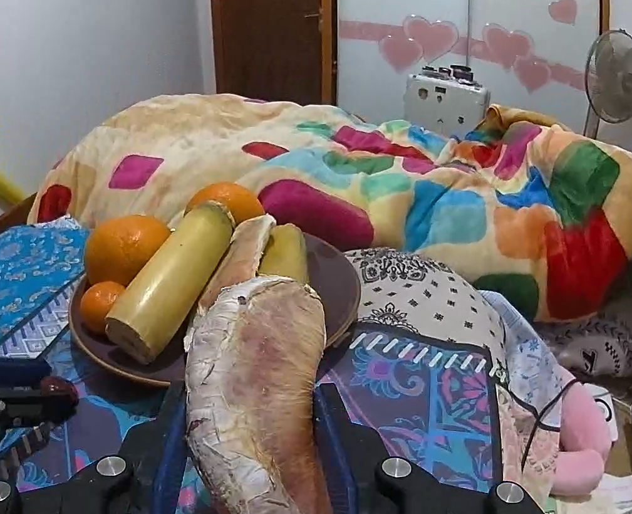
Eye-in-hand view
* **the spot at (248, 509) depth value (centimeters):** 9
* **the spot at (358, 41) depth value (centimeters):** 181
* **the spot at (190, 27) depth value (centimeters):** 227
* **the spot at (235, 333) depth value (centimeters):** 11
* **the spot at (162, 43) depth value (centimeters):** 202
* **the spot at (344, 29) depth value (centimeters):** 179
